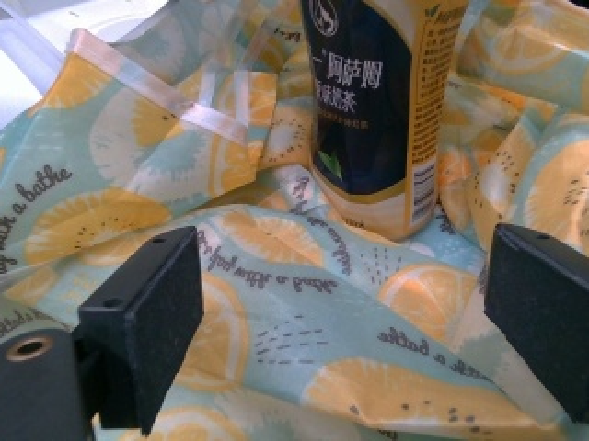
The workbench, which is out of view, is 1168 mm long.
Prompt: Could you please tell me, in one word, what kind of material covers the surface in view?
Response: Fabric

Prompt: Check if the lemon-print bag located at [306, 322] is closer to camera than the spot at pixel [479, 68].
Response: yes

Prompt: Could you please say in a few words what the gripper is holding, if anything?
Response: Nothing; its jaws are open

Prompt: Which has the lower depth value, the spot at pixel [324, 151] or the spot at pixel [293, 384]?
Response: spot at pixel [293, 384]

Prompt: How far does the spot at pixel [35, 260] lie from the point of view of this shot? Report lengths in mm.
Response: 128

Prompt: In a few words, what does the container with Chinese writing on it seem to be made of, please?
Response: Plastic, with a printed label

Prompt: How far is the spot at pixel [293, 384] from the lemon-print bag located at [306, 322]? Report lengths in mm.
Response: 15

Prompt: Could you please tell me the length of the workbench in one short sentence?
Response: The workbench is 1168 mm long.

